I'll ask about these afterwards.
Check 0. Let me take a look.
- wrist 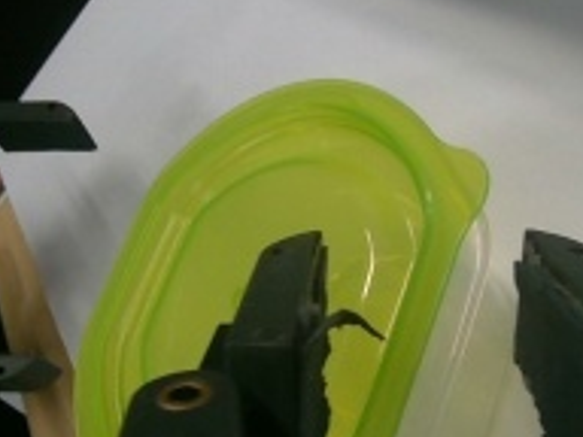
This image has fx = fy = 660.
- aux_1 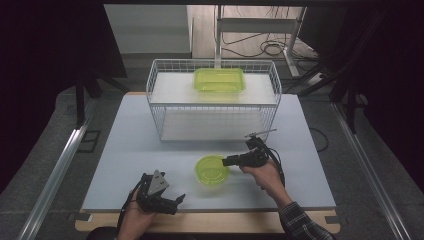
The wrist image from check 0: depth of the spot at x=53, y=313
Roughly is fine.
0.32 m, roughly.
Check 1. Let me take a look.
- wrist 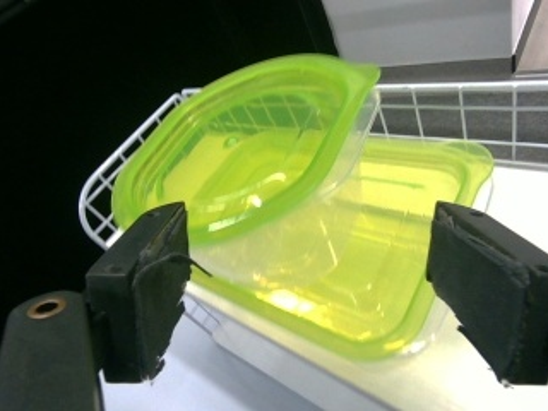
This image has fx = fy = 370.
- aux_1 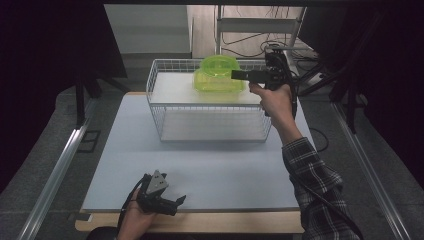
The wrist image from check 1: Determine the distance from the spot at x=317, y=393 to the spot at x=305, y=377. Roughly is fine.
Just about 0.02 m.
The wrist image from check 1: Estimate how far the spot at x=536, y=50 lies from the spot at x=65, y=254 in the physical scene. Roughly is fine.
About 1.86 m apart.
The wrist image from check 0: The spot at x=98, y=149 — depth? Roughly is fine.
It's about 0.36 m away.
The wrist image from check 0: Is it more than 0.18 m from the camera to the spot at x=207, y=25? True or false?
true
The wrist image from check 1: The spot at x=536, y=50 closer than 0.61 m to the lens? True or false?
false
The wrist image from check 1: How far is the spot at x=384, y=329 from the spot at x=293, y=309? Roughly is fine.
Roughly 0.04 m.
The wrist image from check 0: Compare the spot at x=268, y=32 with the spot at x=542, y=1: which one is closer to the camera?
The spot at x=542, y=1, it seems.
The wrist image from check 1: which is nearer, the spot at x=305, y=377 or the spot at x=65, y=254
It's the spot at x=305, y=377.
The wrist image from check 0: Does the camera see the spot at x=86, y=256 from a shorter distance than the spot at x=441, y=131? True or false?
false
